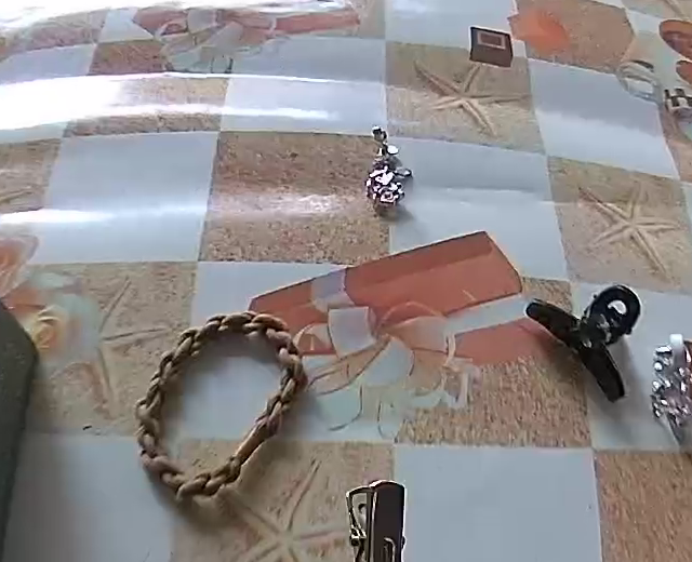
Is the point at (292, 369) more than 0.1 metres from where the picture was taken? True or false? True
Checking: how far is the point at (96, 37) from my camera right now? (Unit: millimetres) 293 millimetres
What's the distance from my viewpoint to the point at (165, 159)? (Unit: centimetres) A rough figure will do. 25 centimetres
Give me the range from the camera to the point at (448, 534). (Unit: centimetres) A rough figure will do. 18 centimetres
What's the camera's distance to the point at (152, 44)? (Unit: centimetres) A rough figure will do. 29 centimetres
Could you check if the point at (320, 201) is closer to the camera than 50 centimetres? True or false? True
